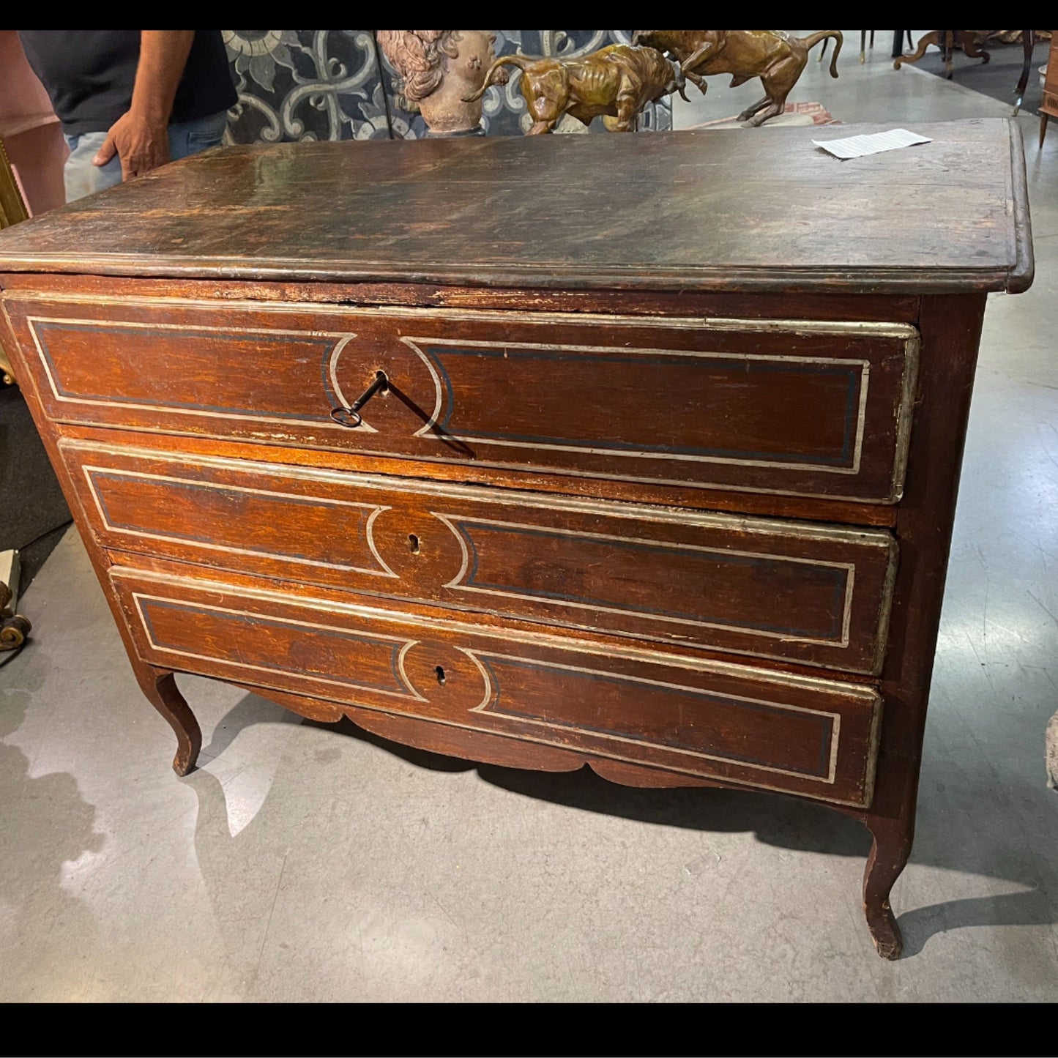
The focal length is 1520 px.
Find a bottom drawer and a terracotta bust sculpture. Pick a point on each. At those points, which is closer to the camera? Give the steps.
Bottom drawer: pixel (518, 682), depth ≈ 203.8 cm
Terracotta bust sculpture: pixel (441, 74), depth ≈ 341.2 cm
Compare the depths: 203.8 < 341.2
Closer: bottom drawer
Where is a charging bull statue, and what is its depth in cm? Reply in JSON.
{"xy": [591, 85], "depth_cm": 329.7}
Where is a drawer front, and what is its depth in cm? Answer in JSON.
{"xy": [501, 390], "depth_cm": 180.5}
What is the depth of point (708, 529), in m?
1.80
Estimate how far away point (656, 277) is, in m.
1.68
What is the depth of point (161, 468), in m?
2.07
